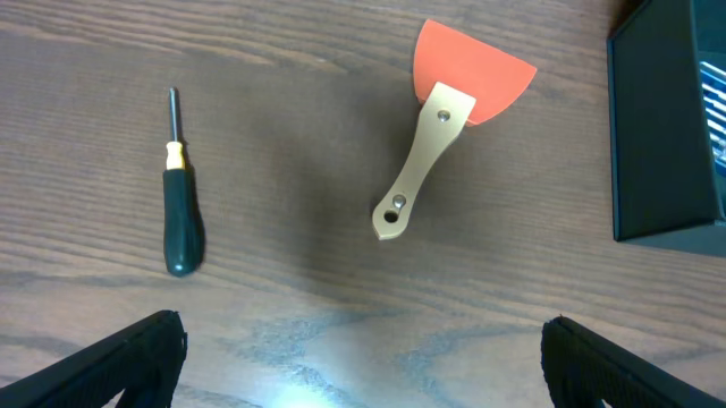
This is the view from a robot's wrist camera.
1. How far ahead of the fingertips, in the direction they point, is the scraper at pixel (472, 79) in cm? Reply in plain English.
About 23.4 centimetres, forward only.
2. How far ahead of the fingertips, in the direction they point, is the screwdriver at pixel (183, 220) in cm? Reply in plain English.
About 15.2 centimetres, forward only.
3. To point the jaws dead-on at the scraper at pixel (472, 79), how much should they move horizontally and vertically in the gripper's own frame in cm? Reply in plain English.
Correction is 8.5 centimetres right and 3.3 centimetres up.
4. How far do I need to slide sideways to line up with the screwdriver at pixel (183, 220) in cm? Reply in plain English.
Something like 12.6 centimetres left.
